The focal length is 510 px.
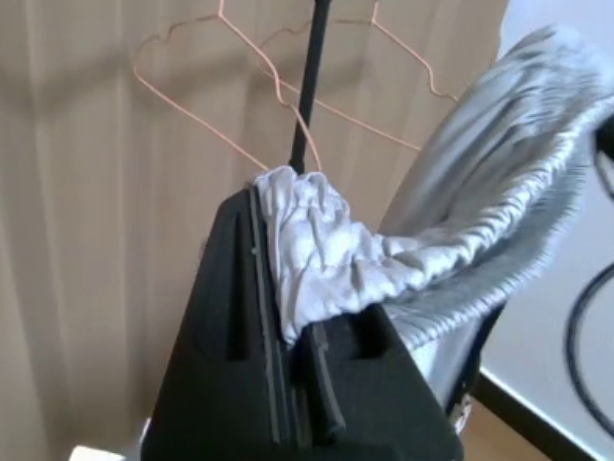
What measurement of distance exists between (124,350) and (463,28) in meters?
1.043

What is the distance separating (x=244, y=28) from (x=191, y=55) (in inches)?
4.13

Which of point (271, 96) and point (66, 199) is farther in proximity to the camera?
point (271, 96)

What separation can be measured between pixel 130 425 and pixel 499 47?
129.1 cm

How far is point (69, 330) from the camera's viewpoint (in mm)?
907

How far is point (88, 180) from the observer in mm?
776

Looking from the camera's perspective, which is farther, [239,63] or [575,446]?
[575,446]

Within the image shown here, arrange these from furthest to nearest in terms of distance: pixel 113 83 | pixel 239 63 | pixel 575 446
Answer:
1. pixel 575 446
2. pixel 239 63
3. pixel 113 83

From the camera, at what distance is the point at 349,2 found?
0.975m

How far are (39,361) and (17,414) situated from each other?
131 mm

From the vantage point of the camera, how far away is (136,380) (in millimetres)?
1054

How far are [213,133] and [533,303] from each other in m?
1.030

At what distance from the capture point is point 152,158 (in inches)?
33.15

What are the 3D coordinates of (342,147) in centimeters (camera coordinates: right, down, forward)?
(7.4, -18.3, 114.8)

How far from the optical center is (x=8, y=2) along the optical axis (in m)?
0.599

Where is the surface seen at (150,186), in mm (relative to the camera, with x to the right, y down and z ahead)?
(-275, -78, 869)

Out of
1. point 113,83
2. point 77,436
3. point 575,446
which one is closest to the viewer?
point 113,83

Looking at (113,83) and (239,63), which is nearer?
(113,83)

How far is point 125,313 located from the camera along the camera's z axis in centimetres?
92.9

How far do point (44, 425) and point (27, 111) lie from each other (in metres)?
0.633

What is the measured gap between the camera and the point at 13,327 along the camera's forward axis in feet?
2.621

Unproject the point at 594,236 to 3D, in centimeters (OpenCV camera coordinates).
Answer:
(68.9, 1.5, 135.3)

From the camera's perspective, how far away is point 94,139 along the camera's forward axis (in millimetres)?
749
